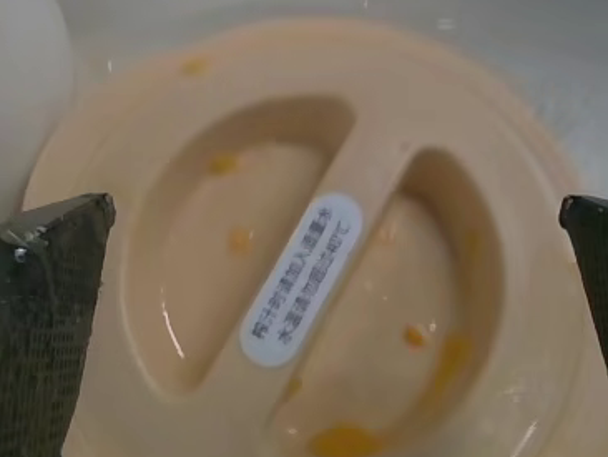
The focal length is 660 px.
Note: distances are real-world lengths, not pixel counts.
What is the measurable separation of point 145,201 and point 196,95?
28mm

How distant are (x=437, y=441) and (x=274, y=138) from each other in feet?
0.233

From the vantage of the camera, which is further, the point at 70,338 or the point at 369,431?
the point at 369,431

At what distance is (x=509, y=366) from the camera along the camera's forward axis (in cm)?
13.0

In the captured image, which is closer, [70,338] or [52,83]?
[70,338]

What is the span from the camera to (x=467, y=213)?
14.2 cm

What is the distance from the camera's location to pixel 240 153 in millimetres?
147

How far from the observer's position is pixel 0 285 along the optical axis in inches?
2.57

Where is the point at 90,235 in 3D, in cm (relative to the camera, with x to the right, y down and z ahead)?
(-3.0, 0.1, 9.1)

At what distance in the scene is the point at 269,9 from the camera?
0.585 feet

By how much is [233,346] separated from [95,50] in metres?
0.098

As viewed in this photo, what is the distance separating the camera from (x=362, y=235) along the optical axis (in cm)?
13.2

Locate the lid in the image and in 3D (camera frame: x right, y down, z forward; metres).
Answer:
(329, 296), at (0.005, 0.013, 0.128)

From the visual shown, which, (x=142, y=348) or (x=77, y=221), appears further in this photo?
(x=142, y=348)

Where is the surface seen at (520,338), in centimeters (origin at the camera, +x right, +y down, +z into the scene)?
(4.2, 2.1, 13.2)

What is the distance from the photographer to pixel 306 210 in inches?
5.27

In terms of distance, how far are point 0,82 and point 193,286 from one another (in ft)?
0.196

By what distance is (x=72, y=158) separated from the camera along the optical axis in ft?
0.464
